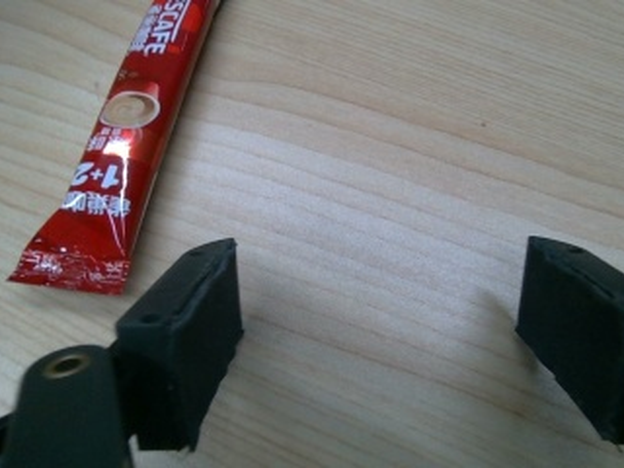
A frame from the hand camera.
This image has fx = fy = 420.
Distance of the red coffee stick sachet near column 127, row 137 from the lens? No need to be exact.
119 mm.
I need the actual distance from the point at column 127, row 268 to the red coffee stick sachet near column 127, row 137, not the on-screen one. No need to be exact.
They're about 36 mm apart.
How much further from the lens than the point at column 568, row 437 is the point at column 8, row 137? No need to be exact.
46 mm more distance.
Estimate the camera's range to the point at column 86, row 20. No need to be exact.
The camera is 163 mm from the point at column 86, row 20.
